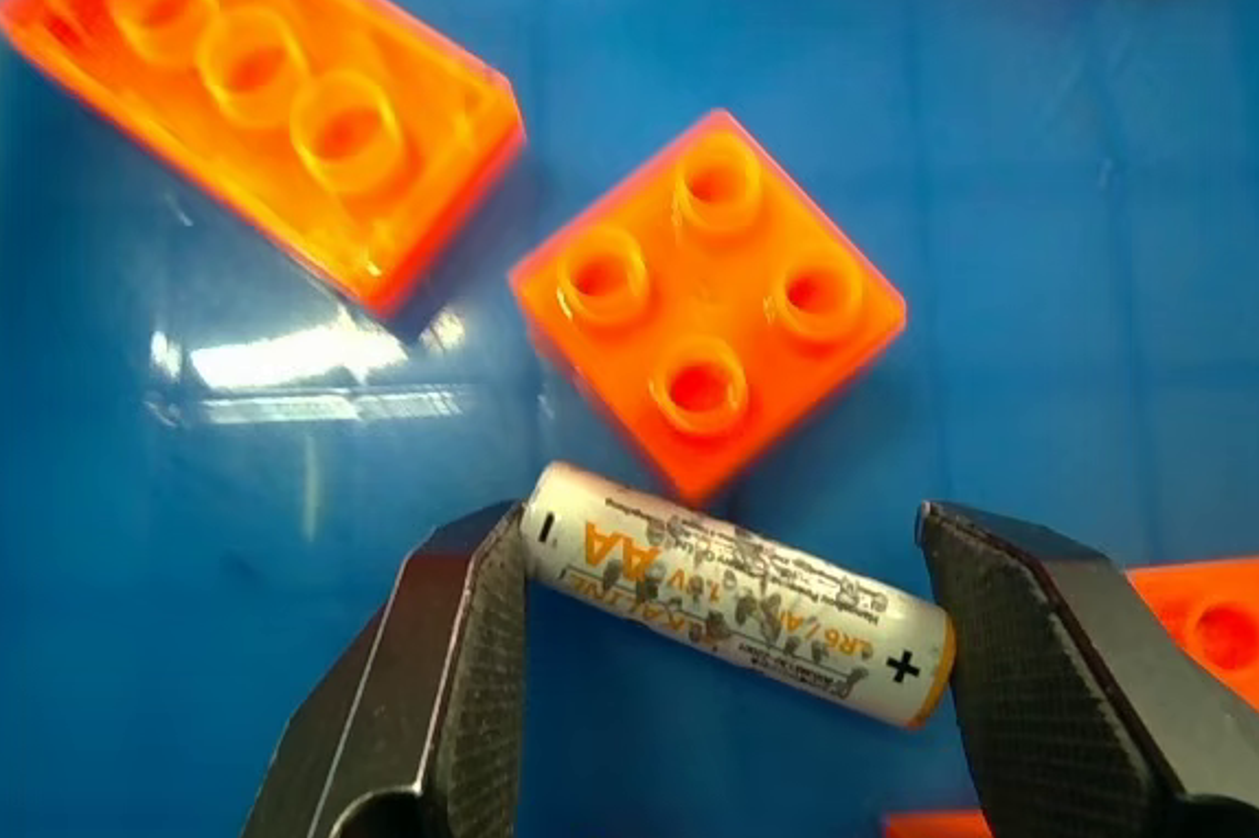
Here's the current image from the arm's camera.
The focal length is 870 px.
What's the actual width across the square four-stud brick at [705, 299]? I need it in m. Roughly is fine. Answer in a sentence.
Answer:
The breadth of the square four-stud brick at [705, 299] is about 0.03 m.
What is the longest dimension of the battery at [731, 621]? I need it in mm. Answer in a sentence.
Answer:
The actual length of the battery at [731, 621] is close to 50 mm.
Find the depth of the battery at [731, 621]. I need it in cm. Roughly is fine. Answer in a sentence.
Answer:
From where the picture was taken, the battery at [731, 621] is about 9 cm away.
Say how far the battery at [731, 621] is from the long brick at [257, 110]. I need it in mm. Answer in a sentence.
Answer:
The real-world distance between the battery at [731, 621] and the long brick at [257, 110] is approximately 79 mm.
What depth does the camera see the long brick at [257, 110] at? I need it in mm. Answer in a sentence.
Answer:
Looking through the camera, the long brick at [257, 110] is about 98 mm away.
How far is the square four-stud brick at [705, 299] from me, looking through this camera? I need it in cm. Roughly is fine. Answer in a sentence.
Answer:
The square four-stud brick at [705, 299] lies at roughly 10 cm from the camera.
